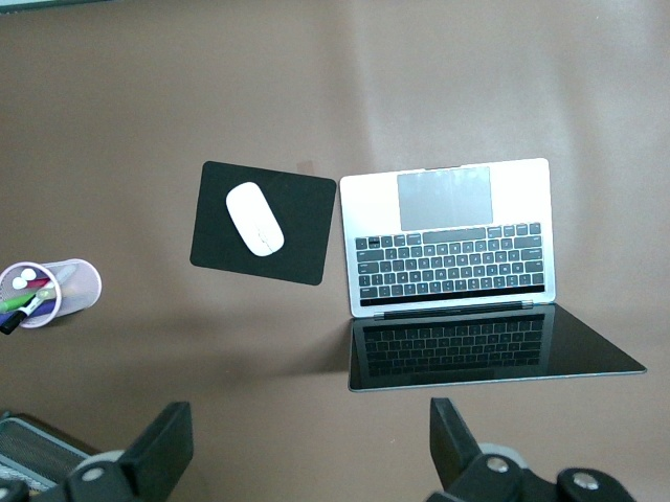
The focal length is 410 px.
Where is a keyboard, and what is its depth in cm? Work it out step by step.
Pixel: (479, 260)
Opposite edges: (357, 272), (542, 256)
Apparent span = √((542 − 357)² + (272 − 256)²) = 186 px
Real span ≈ 27.0 cm
Depth = focal length × real span / apparent span = 410 × 27.0 / 186 = 59.5 cm
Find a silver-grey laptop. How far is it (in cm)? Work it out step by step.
Pixel: (447, 240)
Opposite edges: (346, 249), (550, 230)
Apparent span = √((550 − 346)² + (249 − 230)²) = 205 px
Real span ≈ 29.8 cm
Depth = focal length × real span / apparent span = 410 × 29.8 / 205 = 59.6 cm
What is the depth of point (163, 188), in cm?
62.1
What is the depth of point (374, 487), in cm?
63.2
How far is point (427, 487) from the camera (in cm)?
62.6
